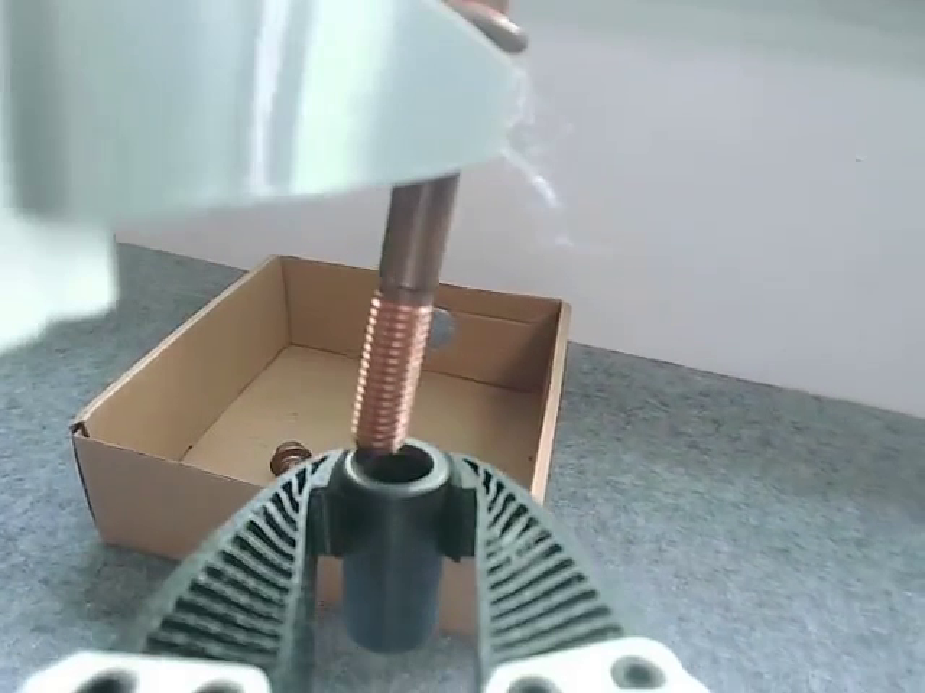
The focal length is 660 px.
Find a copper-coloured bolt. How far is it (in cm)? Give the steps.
Pixel: (281, 458)
Opposite edges: (270, 466), (302, 446)
Apparent size = √((302 - 270)² + (466 - 446)²) = 38 px
True size ≈ 1.9 cm
Depth = focal length × true size / apparent size = 660 × 1.9 / 38 = 33.0 cm
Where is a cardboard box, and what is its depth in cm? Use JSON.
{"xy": [178, 439], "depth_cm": 33.0}
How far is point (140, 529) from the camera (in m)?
0.27
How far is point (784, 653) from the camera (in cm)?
26.6
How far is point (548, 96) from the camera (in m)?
0.40
